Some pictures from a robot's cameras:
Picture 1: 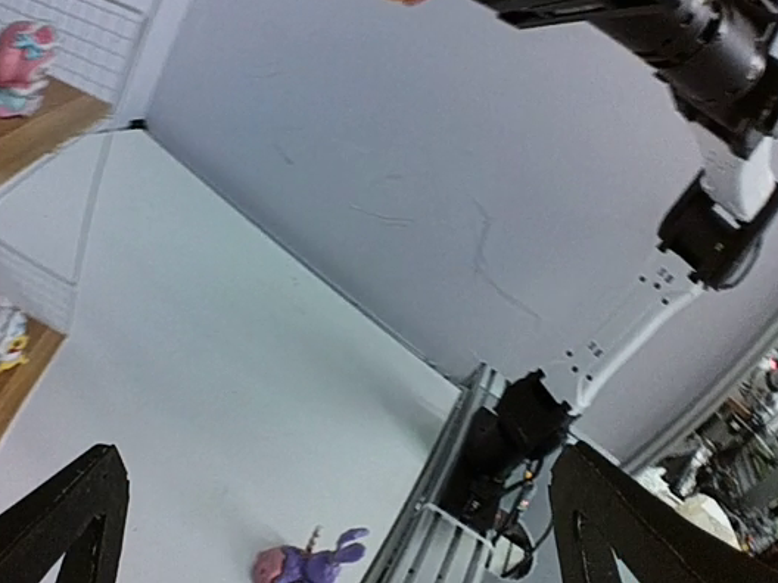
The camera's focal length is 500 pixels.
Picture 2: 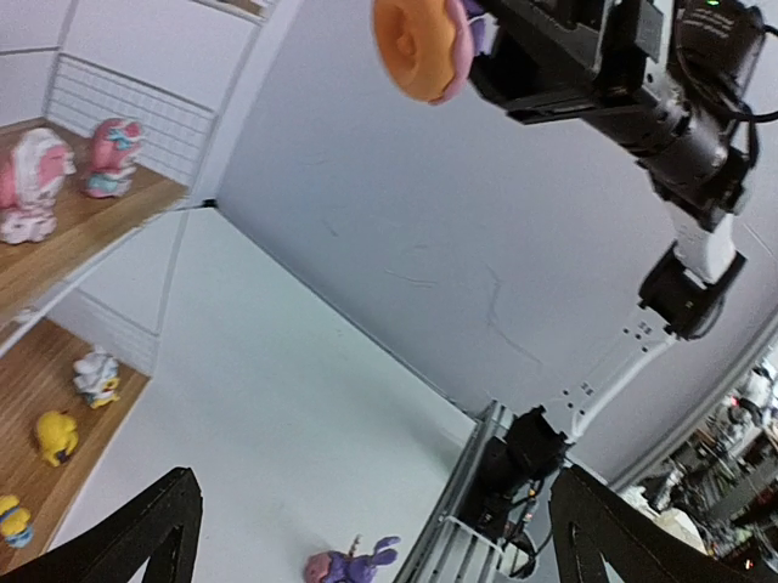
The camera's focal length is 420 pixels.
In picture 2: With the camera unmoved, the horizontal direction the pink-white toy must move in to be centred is right.
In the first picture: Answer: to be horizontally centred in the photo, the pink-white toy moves right.
